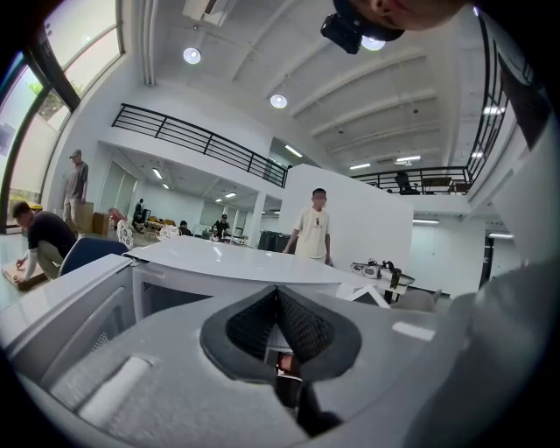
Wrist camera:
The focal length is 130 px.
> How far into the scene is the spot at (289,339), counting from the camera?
0.08 meters
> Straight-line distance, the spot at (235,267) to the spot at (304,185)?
3.86 meters
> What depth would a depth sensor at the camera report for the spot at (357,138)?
4.64 meters
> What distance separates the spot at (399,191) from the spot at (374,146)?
2.83 meters
